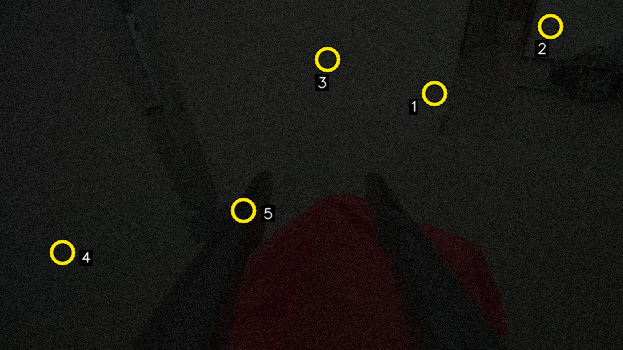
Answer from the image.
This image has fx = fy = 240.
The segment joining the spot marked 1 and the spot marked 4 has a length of 44.7 inches.
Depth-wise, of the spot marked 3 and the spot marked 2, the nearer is the spot marked 3.
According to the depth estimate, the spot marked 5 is 3.3 inches from the camera.
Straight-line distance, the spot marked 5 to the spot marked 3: 22.8 inches.
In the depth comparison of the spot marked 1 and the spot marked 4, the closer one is the spot marked 4.
